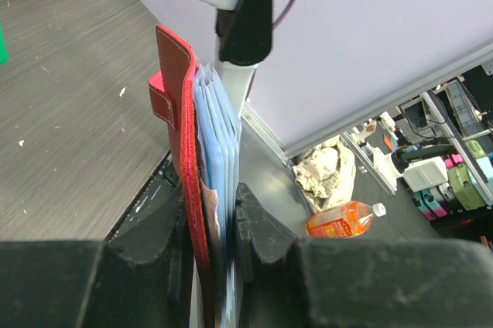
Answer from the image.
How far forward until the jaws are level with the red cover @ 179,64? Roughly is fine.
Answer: It's 4 centimetres.
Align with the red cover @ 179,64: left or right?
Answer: That's left.
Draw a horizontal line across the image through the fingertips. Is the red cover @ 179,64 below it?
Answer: No.
